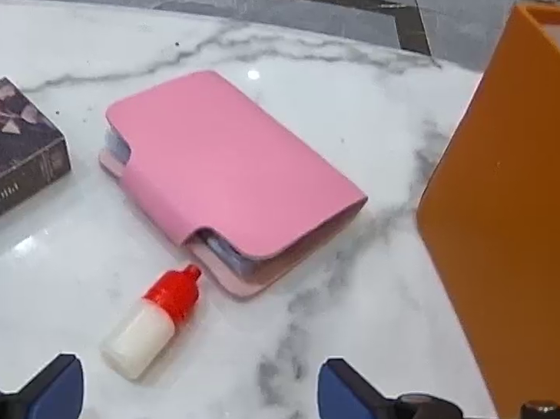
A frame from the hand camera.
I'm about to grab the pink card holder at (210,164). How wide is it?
The pink card holder at (210,164) is roughly 10.4 cm across.

